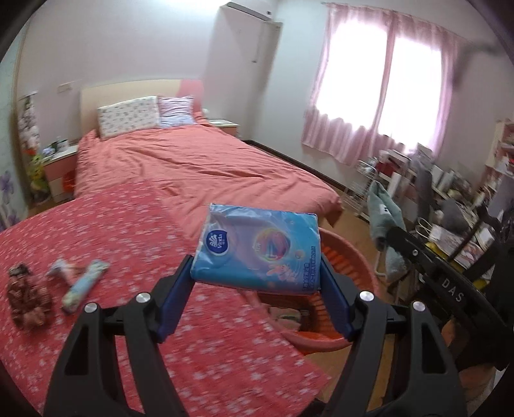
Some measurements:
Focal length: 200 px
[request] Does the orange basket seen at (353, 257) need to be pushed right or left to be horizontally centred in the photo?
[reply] left
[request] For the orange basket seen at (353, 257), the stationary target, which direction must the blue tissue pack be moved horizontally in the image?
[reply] right
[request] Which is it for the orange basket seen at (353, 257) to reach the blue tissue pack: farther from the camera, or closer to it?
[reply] closer
